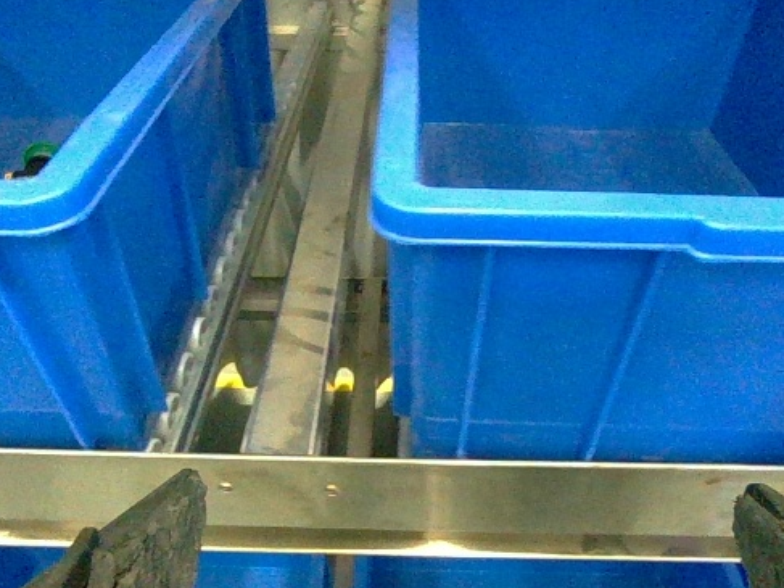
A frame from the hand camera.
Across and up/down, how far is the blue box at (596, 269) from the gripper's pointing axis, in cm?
6.4 centimeters right, then 2.5 centimeters down
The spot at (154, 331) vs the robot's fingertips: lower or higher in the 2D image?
higher
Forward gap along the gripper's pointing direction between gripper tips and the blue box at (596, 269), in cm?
15.1 centimeters
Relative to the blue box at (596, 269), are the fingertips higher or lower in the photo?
lower
